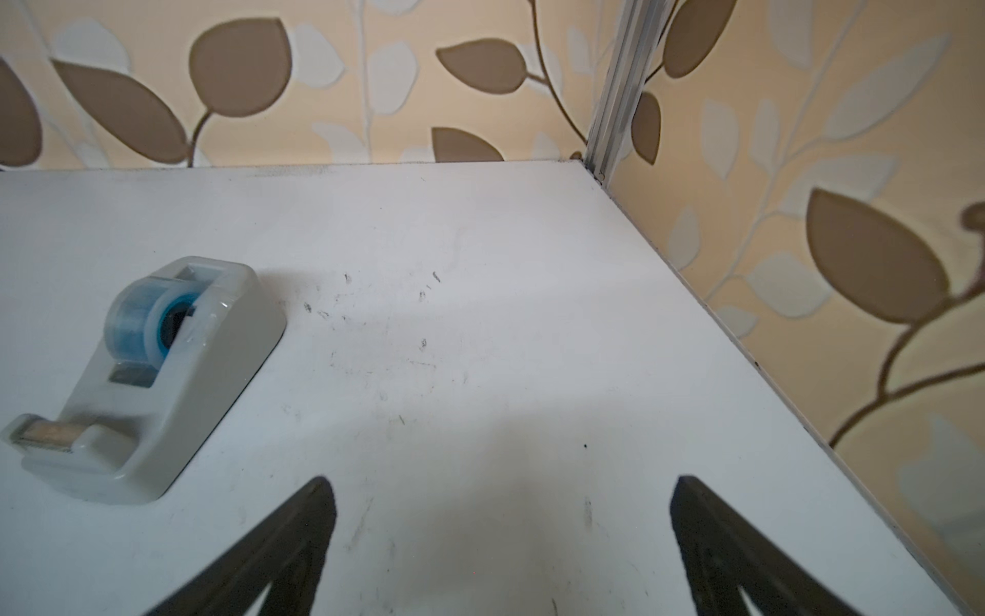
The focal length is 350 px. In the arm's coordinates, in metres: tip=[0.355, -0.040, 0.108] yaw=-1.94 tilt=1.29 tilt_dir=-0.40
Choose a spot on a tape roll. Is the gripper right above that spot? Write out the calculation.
Tape roll: pixel (149, 311)
Going straight down, the gripper lands at: (478, 583)
Gap right in the image: about -0.190 m
Gap up in the image: about 0.099 m
Image right, in the arm's axes = (cos(yaw), sin(yaw)) = (cos(-1.94), sin(-1.94)) = (-0.361, -0.933)
Image up, in the arm's axes = (-sin(yaw), cos(yaw)) = (0.933, -0.361)
Move = gap right * image right + gap up * image up = -0.190 * (-0.361, -0.933) + 0.099 * (0.933, -0.361) = (0.161, 0.142) m
Target = tip + move = (0.355, -0.040) + (0.161, 0.142) = (0.516, 0.102) m
Distance to move = sqrt(0.161^2 + 0.142^2) = 0.215 m
Lined up (within 0.02 m)? 0.215 >= 0.02, so no
